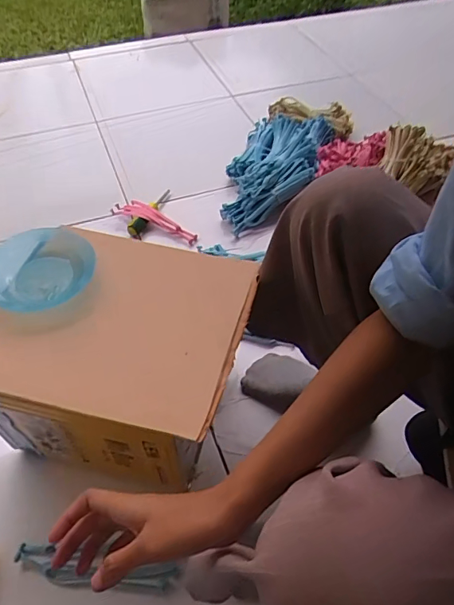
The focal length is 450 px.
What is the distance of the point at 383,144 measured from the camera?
0.842 meters

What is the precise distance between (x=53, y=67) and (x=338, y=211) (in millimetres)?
1261

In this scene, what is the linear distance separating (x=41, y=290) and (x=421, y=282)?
41.1cm

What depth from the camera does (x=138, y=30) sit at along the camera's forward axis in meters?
2.198

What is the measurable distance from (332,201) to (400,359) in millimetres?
144

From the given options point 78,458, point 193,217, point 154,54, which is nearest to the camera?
point 78,458

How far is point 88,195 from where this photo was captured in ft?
4.828

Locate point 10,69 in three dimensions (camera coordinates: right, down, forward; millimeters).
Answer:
(-617, -664, 1289)

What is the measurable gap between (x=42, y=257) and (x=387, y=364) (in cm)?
41.6

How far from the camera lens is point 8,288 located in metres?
0.535

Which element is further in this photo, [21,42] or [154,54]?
[21,42]

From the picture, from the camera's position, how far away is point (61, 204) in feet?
4.726

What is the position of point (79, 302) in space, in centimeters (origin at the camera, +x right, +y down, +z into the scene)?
(-16.7, 0.0, 51.0)

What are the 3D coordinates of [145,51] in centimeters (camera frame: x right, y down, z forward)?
(-25.3, -78.0, 140.3)

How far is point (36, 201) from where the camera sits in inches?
53.83

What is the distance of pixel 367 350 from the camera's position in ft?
1.181

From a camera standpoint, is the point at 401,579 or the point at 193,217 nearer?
the point at 401,579

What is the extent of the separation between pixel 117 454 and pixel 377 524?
1.217 feet

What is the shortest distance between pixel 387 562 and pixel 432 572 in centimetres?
2.5

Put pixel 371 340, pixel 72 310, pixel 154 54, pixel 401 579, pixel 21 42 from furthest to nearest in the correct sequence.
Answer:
pixel 21 42
pixel 154 54
pixel 72 310
pixel 371 340
pixel 401 579

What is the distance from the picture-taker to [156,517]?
31.8 centimetres

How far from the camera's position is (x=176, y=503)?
0.329 m

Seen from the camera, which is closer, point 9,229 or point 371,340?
point 371,340
